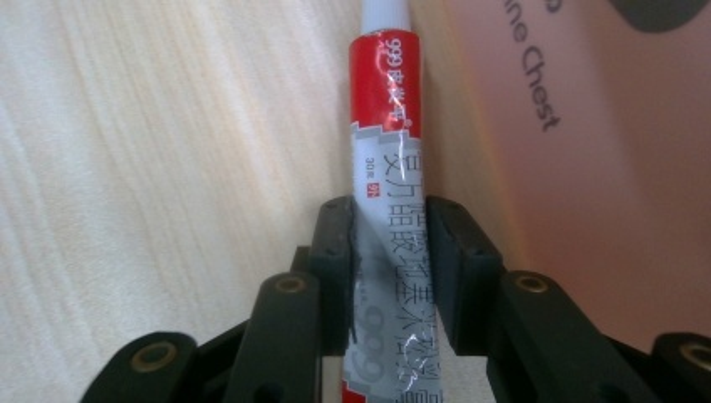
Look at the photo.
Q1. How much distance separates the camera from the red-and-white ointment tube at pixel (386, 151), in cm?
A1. 7.9 centimeters

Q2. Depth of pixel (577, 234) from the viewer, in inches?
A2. 3.5 inches

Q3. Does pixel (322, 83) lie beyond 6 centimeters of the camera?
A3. Yes

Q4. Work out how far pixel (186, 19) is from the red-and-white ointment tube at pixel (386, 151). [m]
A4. 0.082 meters

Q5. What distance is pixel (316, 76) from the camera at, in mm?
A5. 117 millimeters

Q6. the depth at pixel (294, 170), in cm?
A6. 11.4 centimeters

